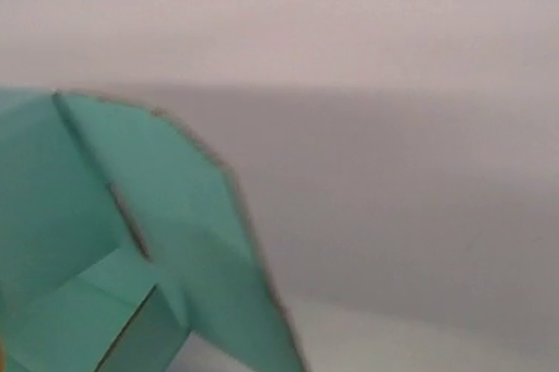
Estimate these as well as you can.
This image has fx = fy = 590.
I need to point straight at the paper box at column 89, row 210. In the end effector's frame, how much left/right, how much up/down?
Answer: 6.3 centimetres to the left; 3.3 centimetres down
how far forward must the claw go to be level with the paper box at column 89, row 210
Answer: ~8.3 centimetres
